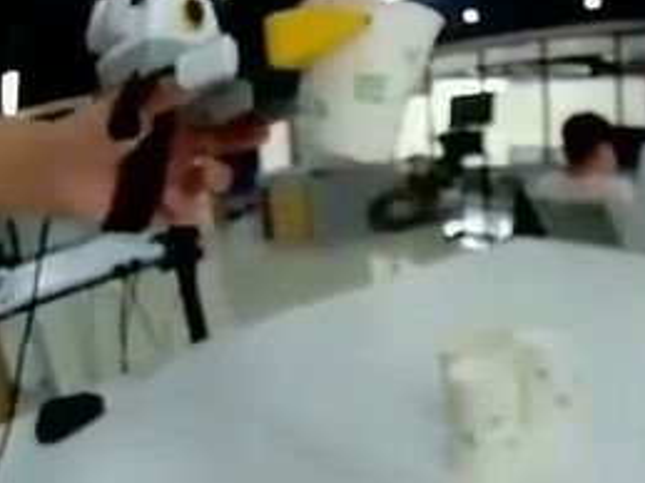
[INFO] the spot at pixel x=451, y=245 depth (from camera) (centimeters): 518
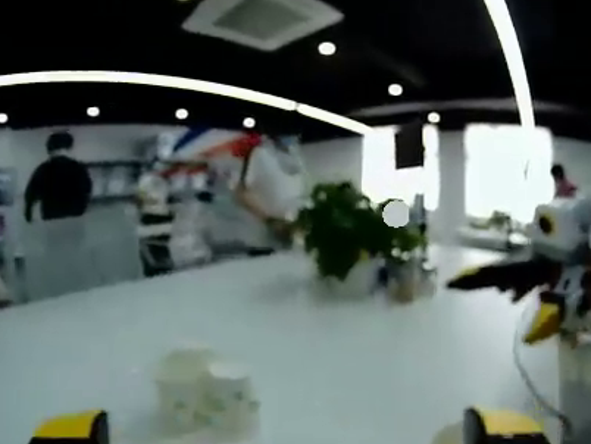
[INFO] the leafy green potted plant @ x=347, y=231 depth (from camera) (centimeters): 75
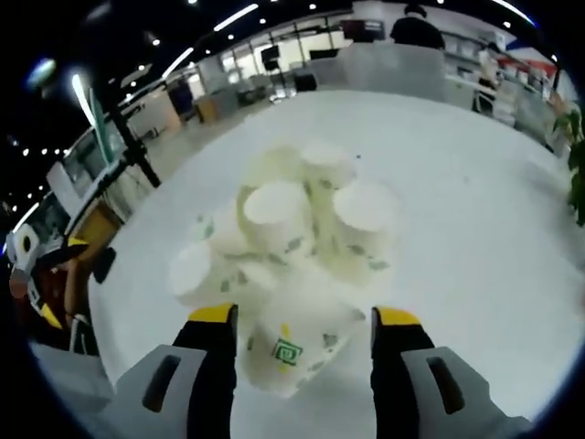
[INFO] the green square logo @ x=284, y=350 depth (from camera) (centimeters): 10
